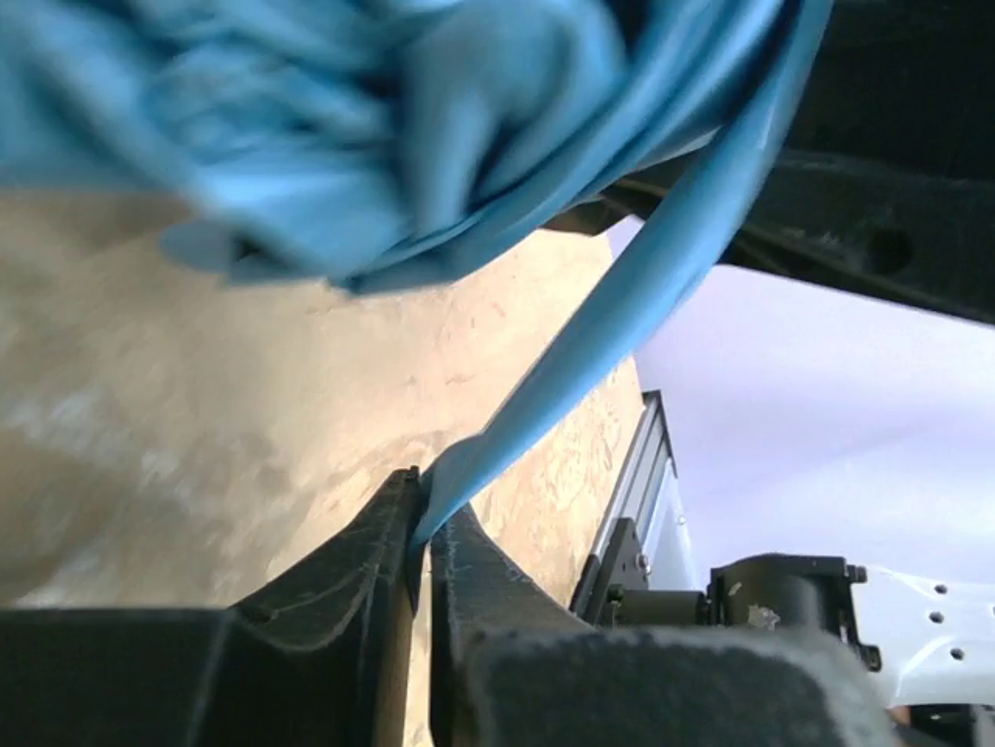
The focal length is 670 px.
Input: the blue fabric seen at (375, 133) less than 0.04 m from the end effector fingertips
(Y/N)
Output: N.
